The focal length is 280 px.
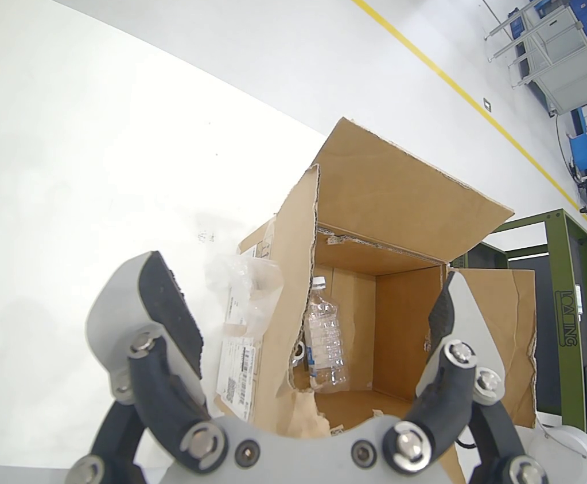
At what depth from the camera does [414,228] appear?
0.35 m

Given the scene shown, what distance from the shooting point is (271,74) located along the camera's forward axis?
135.1 cm

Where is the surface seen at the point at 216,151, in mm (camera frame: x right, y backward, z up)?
(-126, -462, 148)

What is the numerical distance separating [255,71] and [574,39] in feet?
11.64

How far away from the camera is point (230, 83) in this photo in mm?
1239

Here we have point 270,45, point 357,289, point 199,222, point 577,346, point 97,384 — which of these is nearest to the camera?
point 97,384

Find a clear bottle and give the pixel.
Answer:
(325, 346)

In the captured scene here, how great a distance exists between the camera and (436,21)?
235.5cm

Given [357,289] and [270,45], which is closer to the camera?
[357,289]

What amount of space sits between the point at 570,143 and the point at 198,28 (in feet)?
17.77

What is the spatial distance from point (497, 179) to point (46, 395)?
3.01 metres

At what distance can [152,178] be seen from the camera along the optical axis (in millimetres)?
407

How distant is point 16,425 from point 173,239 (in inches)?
10.87

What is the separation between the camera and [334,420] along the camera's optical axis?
1.040 ft

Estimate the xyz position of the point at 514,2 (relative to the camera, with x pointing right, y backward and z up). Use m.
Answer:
(3.200, -3.657, 3.519)

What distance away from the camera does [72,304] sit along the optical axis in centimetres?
33.1

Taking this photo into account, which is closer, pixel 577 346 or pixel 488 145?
pixel 577 346

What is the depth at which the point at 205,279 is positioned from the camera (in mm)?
414
